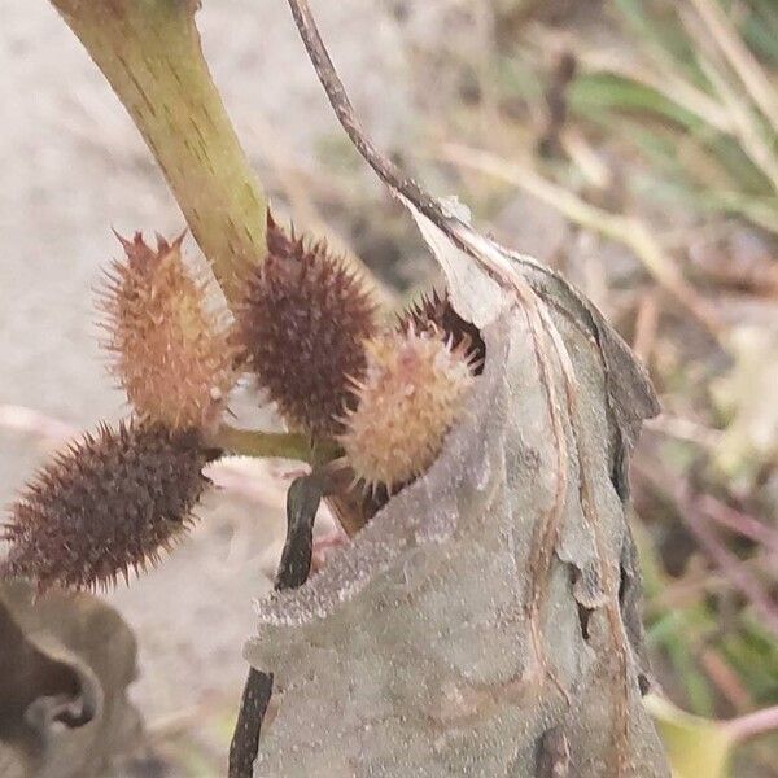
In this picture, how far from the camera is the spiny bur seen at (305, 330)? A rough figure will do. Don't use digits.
Seven inches

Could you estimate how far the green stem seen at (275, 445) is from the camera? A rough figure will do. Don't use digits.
Eight inches

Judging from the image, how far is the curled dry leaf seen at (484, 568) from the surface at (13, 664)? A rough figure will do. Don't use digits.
Four inches

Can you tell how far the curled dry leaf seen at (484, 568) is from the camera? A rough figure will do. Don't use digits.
Seven inches

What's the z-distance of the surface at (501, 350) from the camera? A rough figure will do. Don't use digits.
Seven inches

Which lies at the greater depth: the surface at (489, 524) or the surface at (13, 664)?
The surface at (13, 664)

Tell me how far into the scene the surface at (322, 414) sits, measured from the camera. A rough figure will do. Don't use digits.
Seven inches

